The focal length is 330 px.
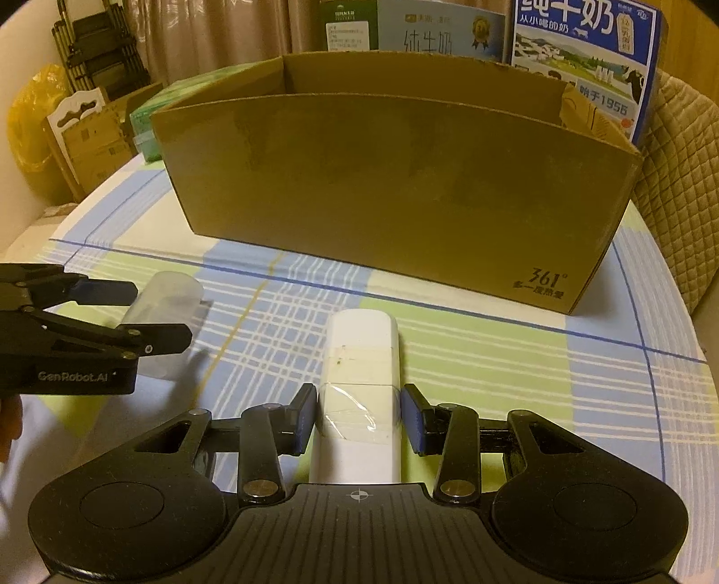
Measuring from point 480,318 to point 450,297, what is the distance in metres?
0.025

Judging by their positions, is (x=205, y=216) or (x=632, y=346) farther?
(x=205, y=216)

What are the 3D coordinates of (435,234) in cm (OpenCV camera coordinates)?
(4.7, -4.7, 20.0)

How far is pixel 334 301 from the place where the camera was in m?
0.228

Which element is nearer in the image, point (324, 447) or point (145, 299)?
point (324, 447)

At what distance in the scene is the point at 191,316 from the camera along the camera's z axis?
22.5 centimetres

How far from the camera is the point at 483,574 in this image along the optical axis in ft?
0.116

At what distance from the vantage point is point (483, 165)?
153 millimetres

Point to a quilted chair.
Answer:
[678,189]

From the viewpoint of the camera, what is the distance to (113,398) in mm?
179

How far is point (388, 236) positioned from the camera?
0.214 metres

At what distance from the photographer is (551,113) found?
0.856ft

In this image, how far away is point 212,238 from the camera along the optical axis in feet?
0.924

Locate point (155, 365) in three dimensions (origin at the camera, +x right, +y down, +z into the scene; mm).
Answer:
(-139, 37, 197)

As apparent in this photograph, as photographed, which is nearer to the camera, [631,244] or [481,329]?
[481,329]

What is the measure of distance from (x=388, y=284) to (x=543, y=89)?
0.263 meters

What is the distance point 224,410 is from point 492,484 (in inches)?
5.84

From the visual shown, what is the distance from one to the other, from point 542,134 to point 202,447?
18.2 cm
